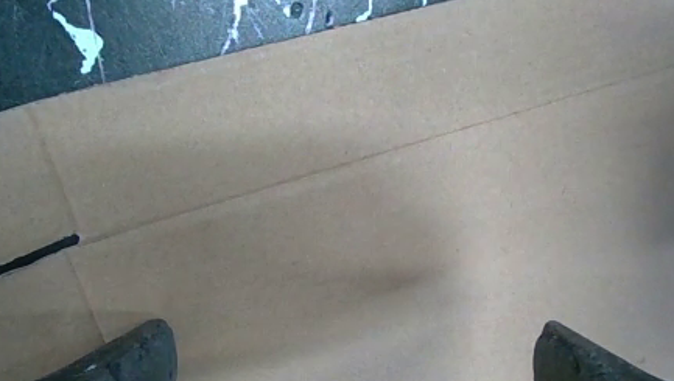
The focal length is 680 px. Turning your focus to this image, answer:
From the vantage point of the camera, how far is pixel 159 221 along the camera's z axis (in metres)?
0.143

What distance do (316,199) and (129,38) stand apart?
5.1 cm

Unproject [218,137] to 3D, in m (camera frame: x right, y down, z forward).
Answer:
(-0.024, -0.011, 0.143)

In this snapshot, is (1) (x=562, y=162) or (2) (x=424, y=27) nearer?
(2) (x=424, y=27)

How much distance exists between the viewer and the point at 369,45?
14.8 cm

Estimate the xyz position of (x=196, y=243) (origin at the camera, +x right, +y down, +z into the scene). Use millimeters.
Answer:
(-30, 12, 146)

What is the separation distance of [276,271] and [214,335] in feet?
0.067

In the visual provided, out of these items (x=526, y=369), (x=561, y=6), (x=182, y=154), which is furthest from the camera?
(x=526, y=369)

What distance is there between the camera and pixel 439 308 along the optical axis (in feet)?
0.566

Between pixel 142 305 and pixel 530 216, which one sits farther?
pixel 530 216

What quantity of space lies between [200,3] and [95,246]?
2.09 inches

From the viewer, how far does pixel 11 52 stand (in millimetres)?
127

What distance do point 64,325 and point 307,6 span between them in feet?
0.274

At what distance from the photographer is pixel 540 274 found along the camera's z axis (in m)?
0.181

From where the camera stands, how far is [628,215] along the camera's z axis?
0.185 metres

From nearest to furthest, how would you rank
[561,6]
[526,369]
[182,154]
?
[182,154] < [561,6] < [526,369]

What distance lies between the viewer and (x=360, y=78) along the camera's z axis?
149mm

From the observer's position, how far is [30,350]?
140 mm

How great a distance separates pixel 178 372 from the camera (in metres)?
0.150

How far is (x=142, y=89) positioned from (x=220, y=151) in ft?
0.064

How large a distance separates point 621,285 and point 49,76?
0.158 metres

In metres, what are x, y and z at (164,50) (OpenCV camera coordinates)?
(-0.033, -0.027, 0.135)

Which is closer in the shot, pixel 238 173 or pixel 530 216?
pixel 238 173
